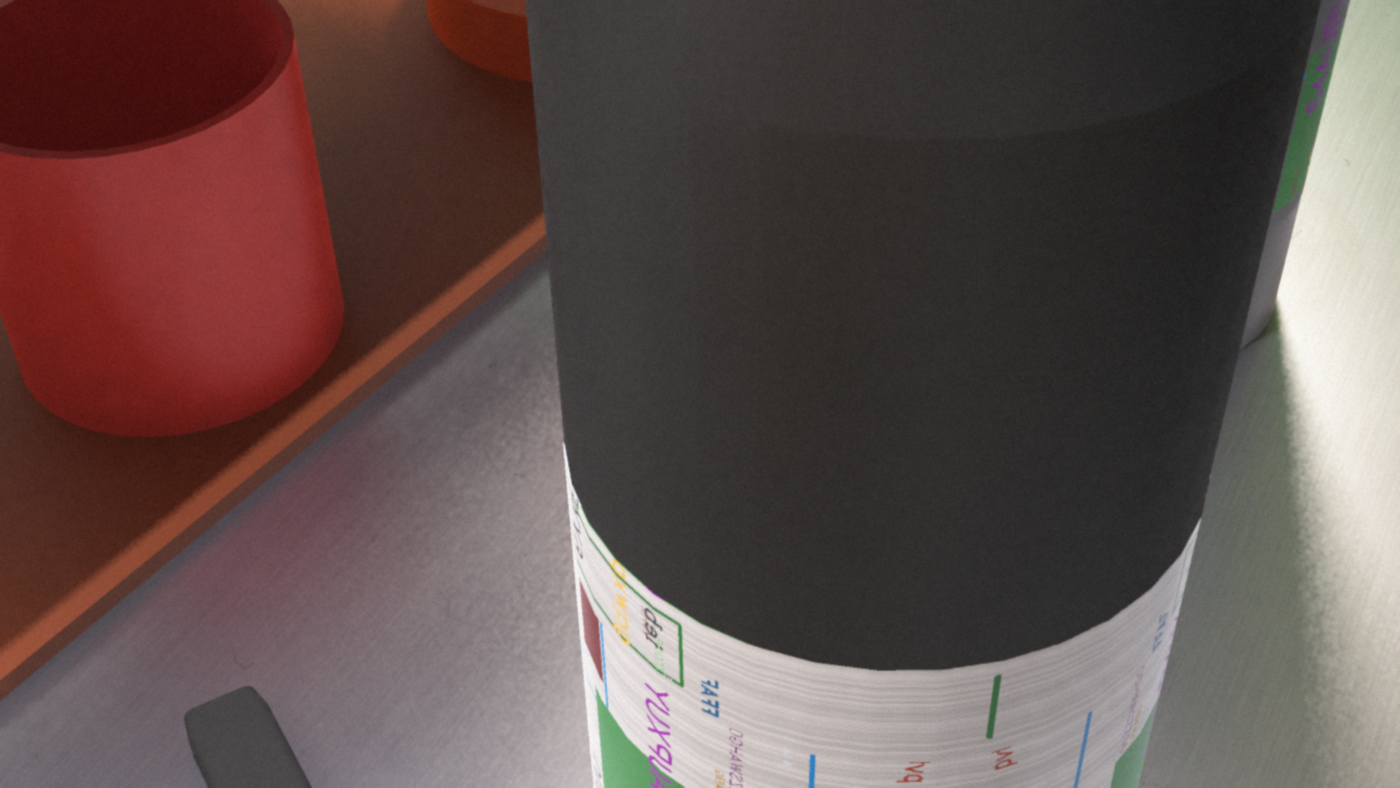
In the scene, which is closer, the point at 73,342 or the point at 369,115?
the point at 73,342

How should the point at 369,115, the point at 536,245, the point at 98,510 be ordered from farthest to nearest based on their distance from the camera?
the point at 369,115 > the point at 536,245 > the point at 98,510

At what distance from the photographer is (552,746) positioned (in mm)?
411

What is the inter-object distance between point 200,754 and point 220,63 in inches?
7.55

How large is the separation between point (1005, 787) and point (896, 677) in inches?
1.19

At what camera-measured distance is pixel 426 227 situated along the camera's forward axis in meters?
0.542

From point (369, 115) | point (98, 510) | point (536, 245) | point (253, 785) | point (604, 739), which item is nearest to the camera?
point (604, 739)

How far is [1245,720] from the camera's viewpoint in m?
0.414

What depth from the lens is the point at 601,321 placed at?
0.704ft

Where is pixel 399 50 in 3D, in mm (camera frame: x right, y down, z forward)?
(-98, -112, 612)

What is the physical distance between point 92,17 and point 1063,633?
352 millimetres

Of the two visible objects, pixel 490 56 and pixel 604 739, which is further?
pixel 490 56

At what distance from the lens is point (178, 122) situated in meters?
0.514

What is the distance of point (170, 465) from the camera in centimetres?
47.1

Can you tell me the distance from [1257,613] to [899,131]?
293 millimetres

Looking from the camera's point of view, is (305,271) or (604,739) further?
(305,271)

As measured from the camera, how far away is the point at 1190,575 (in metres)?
0.445

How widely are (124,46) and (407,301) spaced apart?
9.9cm

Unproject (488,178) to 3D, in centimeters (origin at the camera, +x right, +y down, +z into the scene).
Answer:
(-6.3, -6.4, 55.9)

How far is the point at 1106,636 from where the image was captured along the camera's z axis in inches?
9.24

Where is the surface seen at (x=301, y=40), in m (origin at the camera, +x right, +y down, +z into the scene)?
(-0.131, -0.116, 0.618)

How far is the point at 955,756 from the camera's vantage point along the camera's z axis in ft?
0.785
